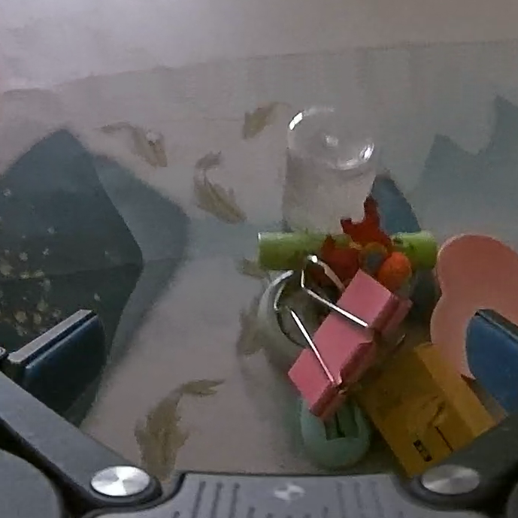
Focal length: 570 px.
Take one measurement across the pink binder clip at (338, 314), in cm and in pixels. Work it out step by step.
Physical span ~ 4.9 cm
Endpoints: (293, 383), (365, 273)
Span in the image = sqrt((365 - 293)**2 + (383 - 273)**2) = 131 px
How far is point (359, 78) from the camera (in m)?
0.367
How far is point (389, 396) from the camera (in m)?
0.197
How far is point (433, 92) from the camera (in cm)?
36.4
